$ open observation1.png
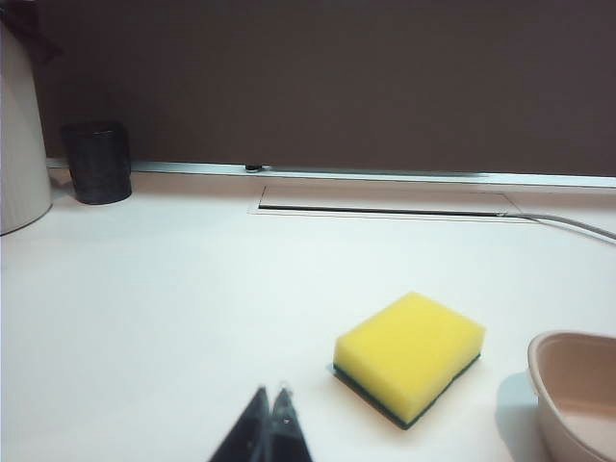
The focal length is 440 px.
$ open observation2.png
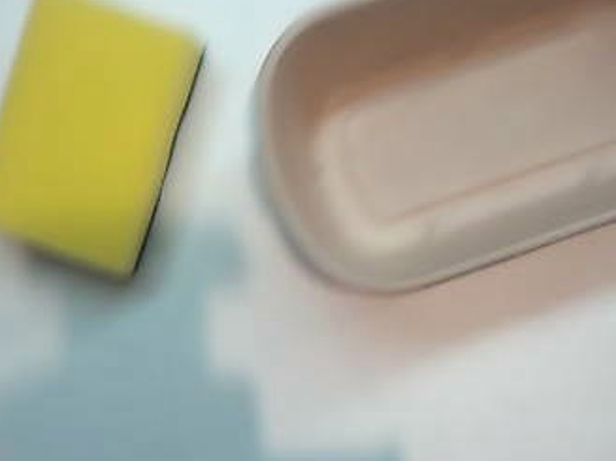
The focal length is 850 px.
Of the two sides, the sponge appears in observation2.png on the left.
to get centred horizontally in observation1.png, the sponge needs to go left.
